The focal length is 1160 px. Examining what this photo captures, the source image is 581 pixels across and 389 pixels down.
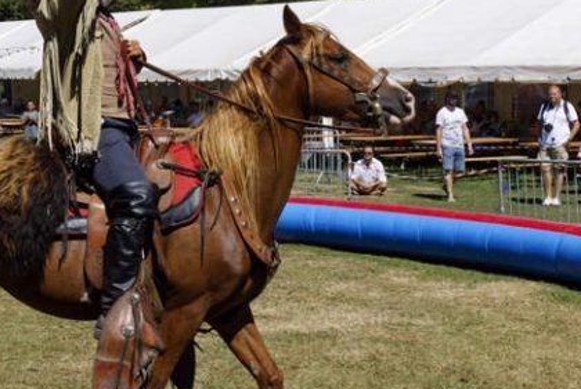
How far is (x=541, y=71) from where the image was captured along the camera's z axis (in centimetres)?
2361

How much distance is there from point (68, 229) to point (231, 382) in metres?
2.85

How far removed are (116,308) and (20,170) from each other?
94 centimetres

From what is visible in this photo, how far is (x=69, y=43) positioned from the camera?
5.74m

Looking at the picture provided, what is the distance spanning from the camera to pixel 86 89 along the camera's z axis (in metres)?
5.74

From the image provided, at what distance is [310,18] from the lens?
106 feet

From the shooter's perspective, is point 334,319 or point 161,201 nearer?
point 161,201

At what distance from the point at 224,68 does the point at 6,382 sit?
2081cm

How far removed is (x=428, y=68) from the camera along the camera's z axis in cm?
2525

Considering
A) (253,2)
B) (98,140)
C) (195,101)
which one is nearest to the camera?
(98,140)

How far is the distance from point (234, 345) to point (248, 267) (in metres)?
0.58

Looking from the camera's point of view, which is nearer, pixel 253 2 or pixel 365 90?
pixel 365 90

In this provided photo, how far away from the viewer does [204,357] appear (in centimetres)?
920

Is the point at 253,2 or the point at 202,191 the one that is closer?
the point at 202,191

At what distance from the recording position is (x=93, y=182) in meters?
5.93

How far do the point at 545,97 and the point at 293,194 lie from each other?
10.8 meters

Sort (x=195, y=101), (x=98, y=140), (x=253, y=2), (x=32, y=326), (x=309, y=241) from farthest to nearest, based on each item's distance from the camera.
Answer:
(x=253, y=2) > (x=195, y=101) > (x=309, y=241) > (x=32, y=326) > (x=98, y=140)

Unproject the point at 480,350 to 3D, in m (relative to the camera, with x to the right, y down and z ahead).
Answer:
(1.53, 1.26, 9.53)

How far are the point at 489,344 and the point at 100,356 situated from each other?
191 inches

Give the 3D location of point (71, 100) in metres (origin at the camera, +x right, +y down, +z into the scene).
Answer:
(-1.10, -0.47, 5.80)

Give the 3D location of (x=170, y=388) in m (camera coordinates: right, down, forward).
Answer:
(-0.86, 1.39, 8.34)

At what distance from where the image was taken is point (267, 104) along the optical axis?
20.6 feet

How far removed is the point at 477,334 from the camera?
1016 centimetres
